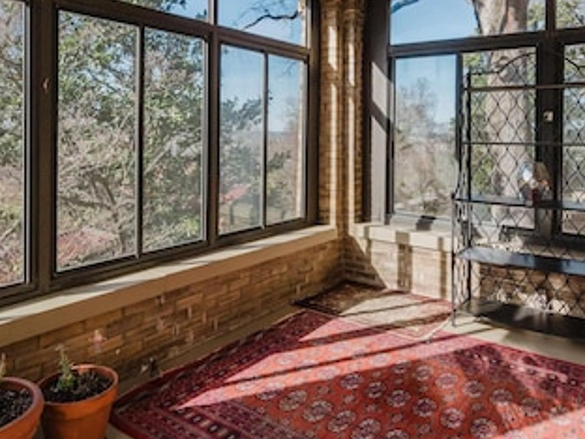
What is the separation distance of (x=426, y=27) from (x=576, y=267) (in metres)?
2.58

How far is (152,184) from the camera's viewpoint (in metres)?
3.60

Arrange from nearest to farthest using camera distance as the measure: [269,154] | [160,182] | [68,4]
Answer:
1. [68,4]
2. [160,182]
3. [269,154]

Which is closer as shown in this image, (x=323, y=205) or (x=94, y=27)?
(x=94, y=27)

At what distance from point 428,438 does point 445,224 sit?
8.66ft

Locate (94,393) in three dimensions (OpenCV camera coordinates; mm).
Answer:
(-978, 836, 2570)

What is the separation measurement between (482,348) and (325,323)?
3.92 ft

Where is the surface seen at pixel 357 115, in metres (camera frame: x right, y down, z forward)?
(0.67, -1.11, 5.28)

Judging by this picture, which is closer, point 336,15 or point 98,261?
point 98,261

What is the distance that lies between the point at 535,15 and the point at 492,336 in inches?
108

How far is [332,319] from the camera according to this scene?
442 centimetres

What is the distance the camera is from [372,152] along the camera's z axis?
544 centimetres

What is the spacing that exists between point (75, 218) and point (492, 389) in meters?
2.79

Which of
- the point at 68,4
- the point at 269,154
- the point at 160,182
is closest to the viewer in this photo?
the point at 68,4

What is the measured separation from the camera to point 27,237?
9.51 ft

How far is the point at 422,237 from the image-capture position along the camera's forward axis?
4.96 meters

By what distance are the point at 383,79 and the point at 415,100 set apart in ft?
1.35

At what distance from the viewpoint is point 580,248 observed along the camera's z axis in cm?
442

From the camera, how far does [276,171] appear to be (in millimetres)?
4824

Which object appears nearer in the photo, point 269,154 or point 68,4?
point 68,4

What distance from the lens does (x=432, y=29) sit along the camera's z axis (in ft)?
16.1

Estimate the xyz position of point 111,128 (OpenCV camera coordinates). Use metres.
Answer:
(-1.21, -0.61, 3.27)

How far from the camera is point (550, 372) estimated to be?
3.56 m
